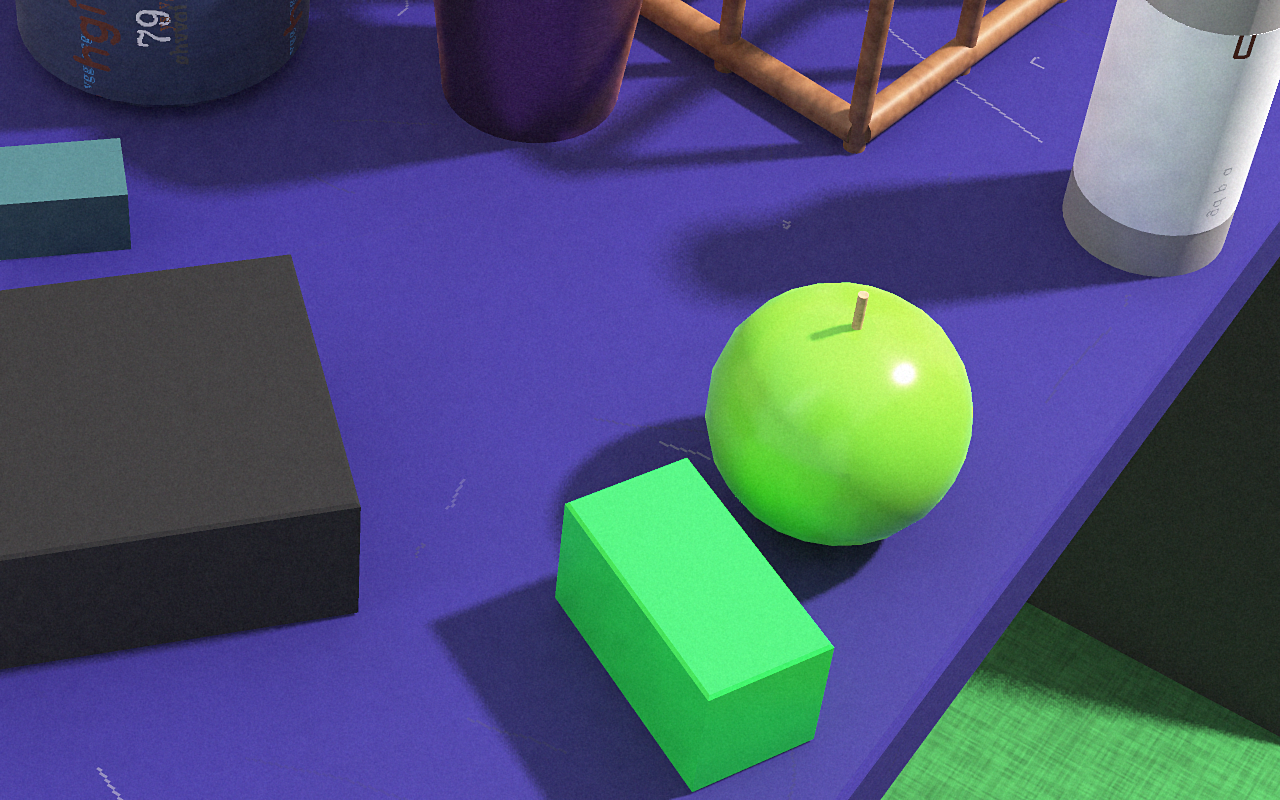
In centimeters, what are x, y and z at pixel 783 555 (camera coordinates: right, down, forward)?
(3.4, 3.7, 64.2)

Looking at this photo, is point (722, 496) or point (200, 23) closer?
point (722, 496)

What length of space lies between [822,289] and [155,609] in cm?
16.8

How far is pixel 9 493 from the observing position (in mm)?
584

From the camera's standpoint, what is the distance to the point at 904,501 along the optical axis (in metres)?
0.616

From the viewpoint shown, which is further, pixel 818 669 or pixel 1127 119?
pixel 1127 119

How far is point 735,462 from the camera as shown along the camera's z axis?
62.1 centimetres

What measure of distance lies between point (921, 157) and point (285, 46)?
0.177 meters

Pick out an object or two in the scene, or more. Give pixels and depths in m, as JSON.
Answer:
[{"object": "block", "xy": [691, 623], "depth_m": 0.581}]

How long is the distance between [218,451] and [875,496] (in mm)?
147

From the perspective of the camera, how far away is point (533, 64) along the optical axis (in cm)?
71.2

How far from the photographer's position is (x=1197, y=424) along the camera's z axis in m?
1.672

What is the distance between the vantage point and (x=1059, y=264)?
721 millimetres

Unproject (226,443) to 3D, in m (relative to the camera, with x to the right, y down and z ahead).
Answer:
(-0.092, 0.010, 0.599)

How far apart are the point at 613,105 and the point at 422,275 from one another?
0.085 meters

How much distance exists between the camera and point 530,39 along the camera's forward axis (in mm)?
705

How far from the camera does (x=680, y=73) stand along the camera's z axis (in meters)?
0.762

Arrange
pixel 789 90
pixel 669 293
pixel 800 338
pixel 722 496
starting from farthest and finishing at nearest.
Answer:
pixel 789 90 → pixel 669 293 → pixel 722 496 → pixel 800 338
